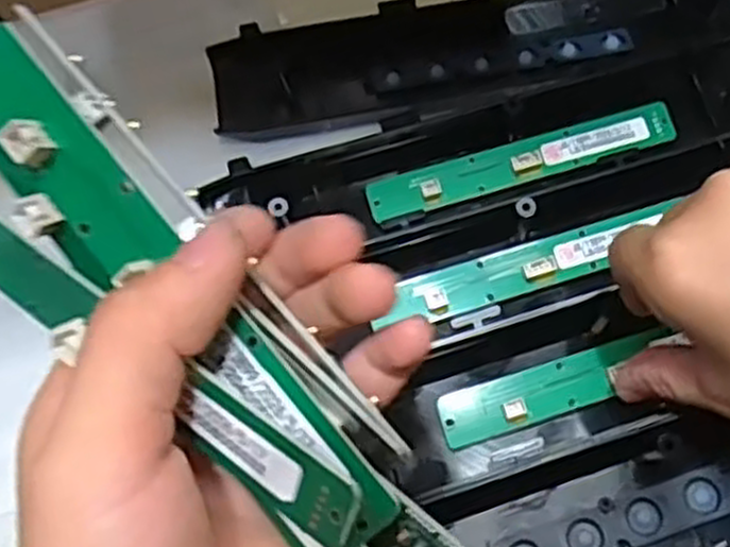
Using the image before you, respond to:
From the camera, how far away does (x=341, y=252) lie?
8.25 inches

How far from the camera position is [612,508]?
289 mm

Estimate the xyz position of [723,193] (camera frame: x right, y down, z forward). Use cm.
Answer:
(9.8, -2.2, 21.8)

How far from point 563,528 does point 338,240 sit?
145mm

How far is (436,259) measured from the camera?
336mm

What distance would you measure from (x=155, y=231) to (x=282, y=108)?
22.5 centimetres

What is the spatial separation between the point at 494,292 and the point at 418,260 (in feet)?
0.11

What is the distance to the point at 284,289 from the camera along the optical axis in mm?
221

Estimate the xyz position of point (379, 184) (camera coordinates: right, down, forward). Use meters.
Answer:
(0.008, -0.039, 0.367)

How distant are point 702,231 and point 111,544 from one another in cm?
15.7

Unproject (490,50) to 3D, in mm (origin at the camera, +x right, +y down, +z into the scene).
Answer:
(62, -109, 401)

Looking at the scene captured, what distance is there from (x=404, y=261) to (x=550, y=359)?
69 mm

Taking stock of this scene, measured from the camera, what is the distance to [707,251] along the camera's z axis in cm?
21.4

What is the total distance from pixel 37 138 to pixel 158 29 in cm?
28.0

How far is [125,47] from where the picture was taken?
0.45 m

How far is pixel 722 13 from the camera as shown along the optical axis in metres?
0.38

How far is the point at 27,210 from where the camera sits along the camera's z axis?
201 millimetres

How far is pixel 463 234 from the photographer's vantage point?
0.34 metres
